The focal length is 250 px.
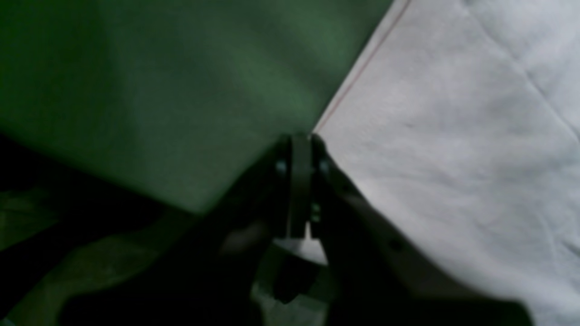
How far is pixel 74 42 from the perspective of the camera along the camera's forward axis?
8.9 cm

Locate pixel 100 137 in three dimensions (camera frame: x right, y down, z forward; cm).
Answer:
(-7.7, -1.1, 9.6)

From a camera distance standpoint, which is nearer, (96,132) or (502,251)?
(96,132)

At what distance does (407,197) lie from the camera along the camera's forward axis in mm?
122

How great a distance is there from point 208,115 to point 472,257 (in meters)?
0.157

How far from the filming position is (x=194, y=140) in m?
0.103

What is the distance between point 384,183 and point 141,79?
114mm

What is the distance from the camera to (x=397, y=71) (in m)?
0.108

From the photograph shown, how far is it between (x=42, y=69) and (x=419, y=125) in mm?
154

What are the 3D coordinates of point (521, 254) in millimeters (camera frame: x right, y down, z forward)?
(132, 52, 141)

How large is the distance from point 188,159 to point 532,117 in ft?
0.546

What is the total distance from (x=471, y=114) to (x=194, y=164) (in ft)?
0.423

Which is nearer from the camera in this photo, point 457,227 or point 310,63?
point 310,63

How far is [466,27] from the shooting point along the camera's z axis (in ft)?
0.356

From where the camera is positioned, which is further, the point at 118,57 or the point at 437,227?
the point at 437,227

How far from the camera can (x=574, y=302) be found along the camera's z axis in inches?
6.15

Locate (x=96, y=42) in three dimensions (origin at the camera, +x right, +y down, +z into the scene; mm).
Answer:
(-73, -46, 90)

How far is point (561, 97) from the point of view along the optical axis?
0.124 m

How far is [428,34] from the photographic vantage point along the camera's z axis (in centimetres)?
10.7

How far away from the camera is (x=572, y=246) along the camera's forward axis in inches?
5.83
